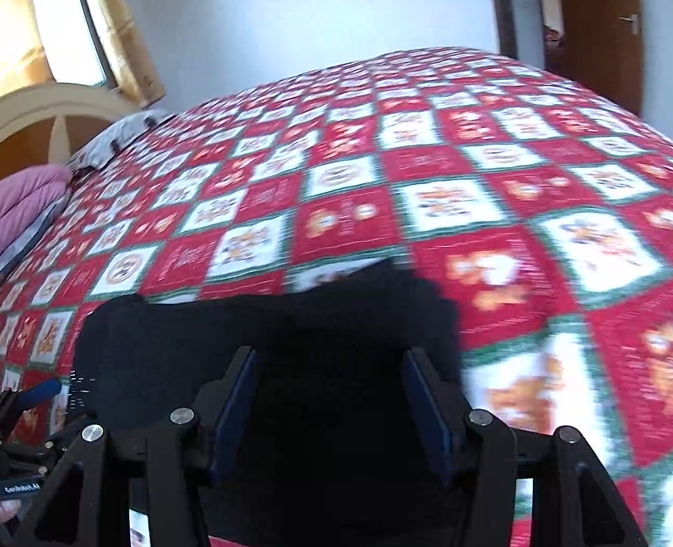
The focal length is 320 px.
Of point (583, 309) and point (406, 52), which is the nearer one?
point (583, 309)

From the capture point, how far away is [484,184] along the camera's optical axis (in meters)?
0.271

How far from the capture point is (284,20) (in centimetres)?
167.5

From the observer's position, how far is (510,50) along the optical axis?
2.701 m

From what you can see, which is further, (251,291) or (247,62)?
(247,62)

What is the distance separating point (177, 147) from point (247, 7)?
178.0cm

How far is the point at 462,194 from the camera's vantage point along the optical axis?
266 millimetres

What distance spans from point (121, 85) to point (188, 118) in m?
0.873

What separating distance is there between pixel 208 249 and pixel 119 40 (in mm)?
1911

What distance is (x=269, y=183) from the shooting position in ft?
1.306

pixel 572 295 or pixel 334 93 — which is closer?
pixel 572 295

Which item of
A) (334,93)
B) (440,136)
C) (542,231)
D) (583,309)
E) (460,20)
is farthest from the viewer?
(460,20)

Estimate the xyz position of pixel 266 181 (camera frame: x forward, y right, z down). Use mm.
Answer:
(407, -92, -123)

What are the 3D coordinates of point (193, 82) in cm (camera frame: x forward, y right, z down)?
(193.3, -107.8, -145.5)

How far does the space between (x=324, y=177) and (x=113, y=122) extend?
1.623m

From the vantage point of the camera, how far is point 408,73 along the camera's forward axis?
777 mm

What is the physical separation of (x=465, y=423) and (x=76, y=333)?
36.7 cm

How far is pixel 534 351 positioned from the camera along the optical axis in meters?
0.143

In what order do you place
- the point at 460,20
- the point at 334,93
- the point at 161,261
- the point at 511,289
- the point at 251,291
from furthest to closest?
the point at 460,20, the point at 334,93, the point at 161,261, the point at 251,291, the point at 511,289

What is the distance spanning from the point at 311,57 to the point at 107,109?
4.605 ft

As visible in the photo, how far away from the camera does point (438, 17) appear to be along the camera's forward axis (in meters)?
1.635

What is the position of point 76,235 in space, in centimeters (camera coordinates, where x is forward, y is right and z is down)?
(45.8, -49.4, -7.1)

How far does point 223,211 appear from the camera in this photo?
1.222 feet
